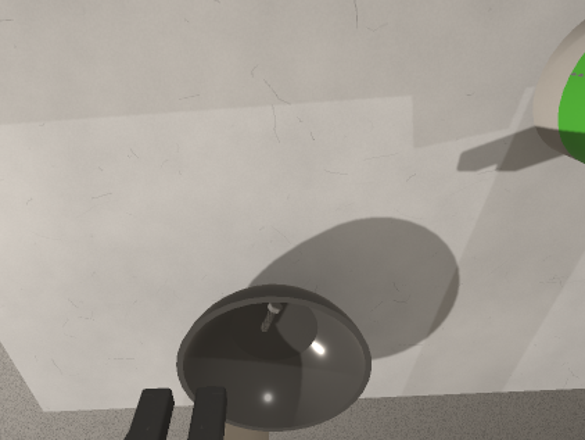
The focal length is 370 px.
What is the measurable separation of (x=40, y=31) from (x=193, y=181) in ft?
0.240

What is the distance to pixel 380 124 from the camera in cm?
15.2

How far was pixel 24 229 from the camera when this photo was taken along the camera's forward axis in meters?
0.165

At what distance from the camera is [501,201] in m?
0.170

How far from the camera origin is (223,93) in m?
0.144

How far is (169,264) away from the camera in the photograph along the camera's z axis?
0.177 metres

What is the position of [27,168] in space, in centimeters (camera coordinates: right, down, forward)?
(-11.2, -2.1, 15.3)

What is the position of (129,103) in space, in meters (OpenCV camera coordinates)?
(-0.063, -0.044, 0.144)

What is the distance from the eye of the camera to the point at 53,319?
18.9 centimetres

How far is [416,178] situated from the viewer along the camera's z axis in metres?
0.163

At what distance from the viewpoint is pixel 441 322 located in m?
0.201
